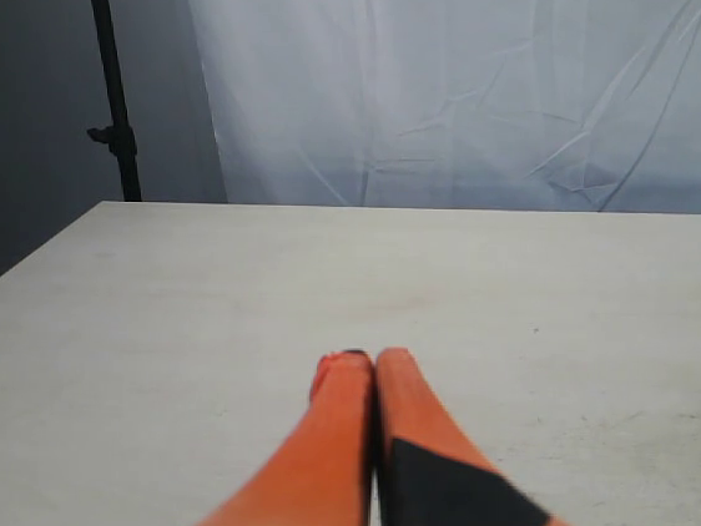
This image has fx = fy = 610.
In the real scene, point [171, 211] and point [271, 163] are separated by 0.14m, point to point.
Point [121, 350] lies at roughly 0.47m from the camera.
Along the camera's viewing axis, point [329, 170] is 0.77m out.
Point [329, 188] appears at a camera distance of 0.78m.
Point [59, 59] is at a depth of 0.89m.
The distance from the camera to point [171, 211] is 0.70m.
